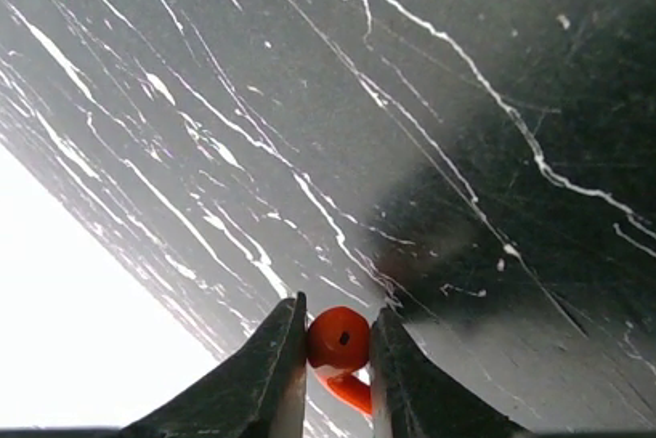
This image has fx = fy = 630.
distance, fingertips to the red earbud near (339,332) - 1.4 centimeters
